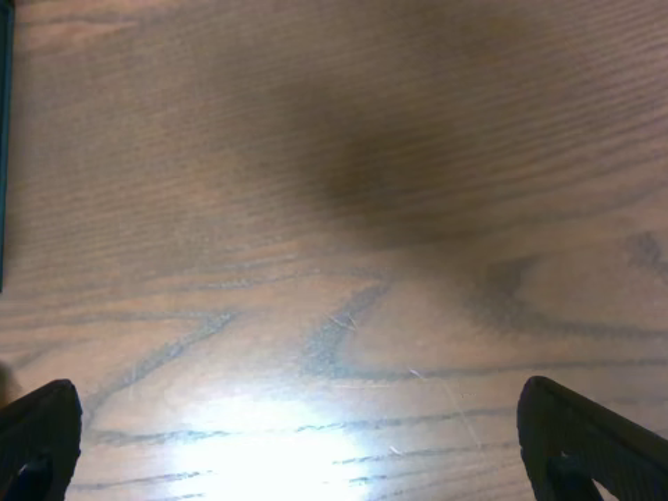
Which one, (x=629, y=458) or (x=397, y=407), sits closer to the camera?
(x=629, y=458)

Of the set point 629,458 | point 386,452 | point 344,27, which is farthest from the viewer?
point 344,27

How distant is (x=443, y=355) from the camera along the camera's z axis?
0.238 meters

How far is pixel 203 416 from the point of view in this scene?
23.7 centimetres

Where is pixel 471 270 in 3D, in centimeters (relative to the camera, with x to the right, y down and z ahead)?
(7.1, 1.0, 24.1)

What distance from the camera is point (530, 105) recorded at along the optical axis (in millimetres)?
248

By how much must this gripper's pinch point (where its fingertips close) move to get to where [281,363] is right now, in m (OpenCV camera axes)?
(-0.019, 0.026, 0.144)

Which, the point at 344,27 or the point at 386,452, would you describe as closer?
the point at 386,452

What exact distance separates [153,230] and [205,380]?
0.289 feet

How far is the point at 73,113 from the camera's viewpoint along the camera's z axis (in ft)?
0.831

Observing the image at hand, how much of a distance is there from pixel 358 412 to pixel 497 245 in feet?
0.370

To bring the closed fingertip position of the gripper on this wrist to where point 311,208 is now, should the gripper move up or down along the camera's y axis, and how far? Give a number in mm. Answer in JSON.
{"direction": "up", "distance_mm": 58}

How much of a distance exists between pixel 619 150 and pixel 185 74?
0.783ft

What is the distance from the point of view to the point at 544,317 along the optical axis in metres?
0.239

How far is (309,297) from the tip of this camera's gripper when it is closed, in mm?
148

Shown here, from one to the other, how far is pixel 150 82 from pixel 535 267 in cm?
23.5

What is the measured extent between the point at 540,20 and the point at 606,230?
0.387 ft

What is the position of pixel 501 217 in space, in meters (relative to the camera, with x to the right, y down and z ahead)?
(0.087, -0.017, 0.243)

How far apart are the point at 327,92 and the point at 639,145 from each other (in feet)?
0.538

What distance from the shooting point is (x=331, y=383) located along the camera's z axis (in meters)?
0.238

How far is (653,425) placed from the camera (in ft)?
0.765

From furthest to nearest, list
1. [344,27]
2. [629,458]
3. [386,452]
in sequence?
[344,27]
[386,452]
[629,458]

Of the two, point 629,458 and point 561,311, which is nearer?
point 629,458

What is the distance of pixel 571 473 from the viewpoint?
0.266 ft

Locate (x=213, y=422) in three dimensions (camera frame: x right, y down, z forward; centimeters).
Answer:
(-6.5, 9.2, 23.7)

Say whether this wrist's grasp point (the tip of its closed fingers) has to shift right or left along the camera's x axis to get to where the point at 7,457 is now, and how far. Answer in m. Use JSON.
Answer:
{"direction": "left", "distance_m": 0.045}

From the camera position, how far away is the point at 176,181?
0.249 m
